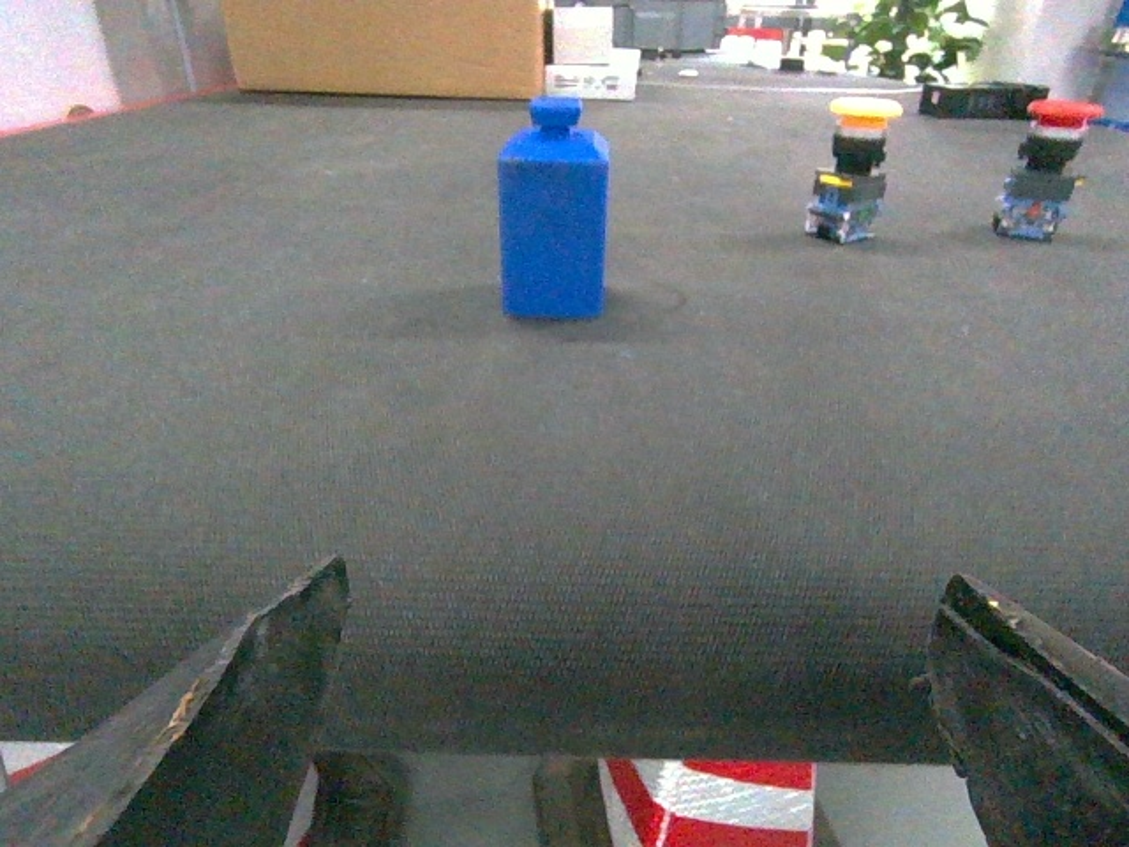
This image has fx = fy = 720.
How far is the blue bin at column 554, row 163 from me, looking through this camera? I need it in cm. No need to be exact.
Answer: 29
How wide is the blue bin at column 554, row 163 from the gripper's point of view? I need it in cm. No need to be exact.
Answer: 4
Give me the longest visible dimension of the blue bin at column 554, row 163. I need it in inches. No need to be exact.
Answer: 4
